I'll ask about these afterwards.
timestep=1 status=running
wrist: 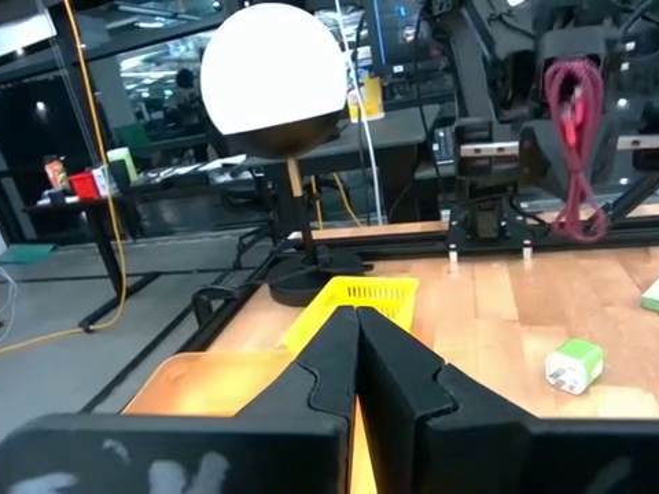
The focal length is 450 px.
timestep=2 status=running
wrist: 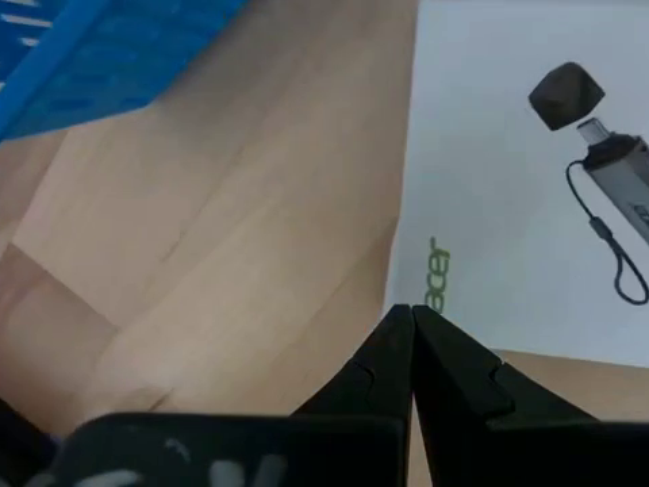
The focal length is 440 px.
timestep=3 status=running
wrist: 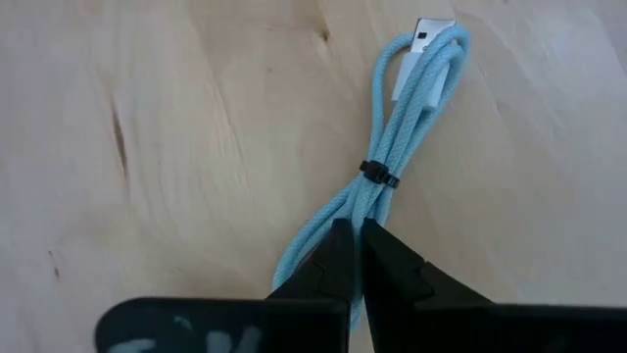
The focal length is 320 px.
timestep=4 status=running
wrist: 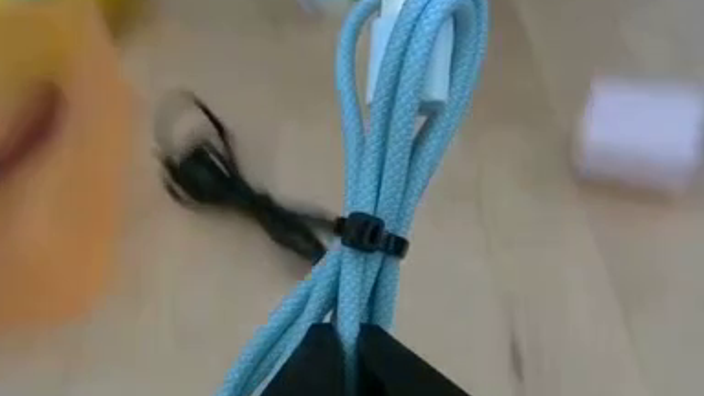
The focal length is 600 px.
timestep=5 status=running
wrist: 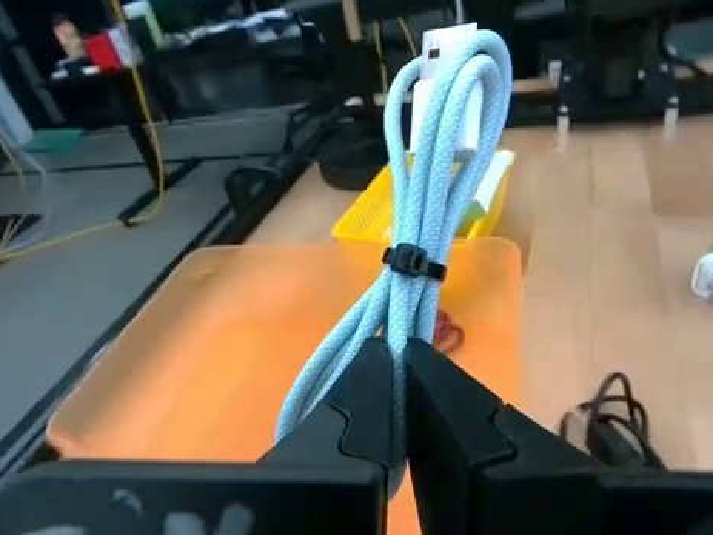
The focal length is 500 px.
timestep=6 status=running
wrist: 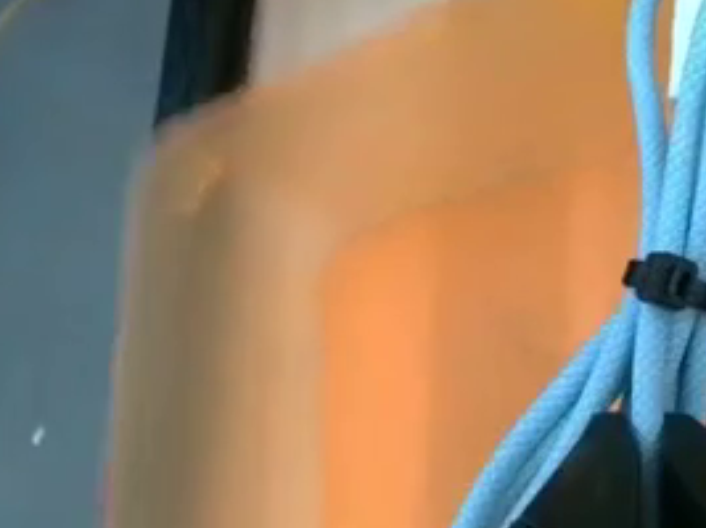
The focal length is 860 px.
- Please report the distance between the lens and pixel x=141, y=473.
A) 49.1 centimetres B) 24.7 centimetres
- B) 24.7 centimetres
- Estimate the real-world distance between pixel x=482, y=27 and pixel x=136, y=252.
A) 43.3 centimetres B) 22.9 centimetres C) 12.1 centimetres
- C) 12.1 centimetres
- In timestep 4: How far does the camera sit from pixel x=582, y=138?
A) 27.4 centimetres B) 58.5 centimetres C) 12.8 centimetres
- A) 27.4 centimetres
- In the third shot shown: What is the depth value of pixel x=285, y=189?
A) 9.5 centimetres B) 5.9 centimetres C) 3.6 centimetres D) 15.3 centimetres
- A) 9.5 centimetres
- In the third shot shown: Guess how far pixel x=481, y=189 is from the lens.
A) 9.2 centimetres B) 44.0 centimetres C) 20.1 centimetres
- A) 9.2 centimetres
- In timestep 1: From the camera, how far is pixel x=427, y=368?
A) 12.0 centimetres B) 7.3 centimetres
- B) 7.3 centimetres
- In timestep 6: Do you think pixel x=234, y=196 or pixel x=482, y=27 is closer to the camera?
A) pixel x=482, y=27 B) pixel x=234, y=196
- A) pixel x=482, y=27
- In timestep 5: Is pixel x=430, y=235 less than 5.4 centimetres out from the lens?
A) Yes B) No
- B) No
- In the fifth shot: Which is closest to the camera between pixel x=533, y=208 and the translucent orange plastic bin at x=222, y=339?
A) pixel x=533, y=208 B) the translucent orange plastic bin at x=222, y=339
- B) the translucent orange plastic bin at x=222, y=339
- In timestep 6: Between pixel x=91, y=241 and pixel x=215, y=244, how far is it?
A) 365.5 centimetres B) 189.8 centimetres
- B) 189.8 centimetres
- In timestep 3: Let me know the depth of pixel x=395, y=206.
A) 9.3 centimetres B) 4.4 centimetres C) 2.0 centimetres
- A) 9.3 centimetres
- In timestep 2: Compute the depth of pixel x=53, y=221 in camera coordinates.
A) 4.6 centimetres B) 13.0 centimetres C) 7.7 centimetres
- B) 13.0 centimetres
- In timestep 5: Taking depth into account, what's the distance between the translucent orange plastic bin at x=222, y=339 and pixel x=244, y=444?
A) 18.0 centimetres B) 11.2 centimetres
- B) 11.2 centimetres
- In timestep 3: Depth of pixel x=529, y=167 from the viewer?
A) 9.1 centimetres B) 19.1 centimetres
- A) 9.1 centimetres
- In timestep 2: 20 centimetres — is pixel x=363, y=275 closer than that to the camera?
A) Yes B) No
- A) Yes
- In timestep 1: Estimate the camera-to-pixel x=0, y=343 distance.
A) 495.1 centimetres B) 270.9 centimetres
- B) 270.9 centimetres
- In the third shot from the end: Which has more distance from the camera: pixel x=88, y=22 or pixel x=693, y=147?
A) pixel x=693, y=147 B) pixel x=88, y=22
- B) pixel x=88, y=22
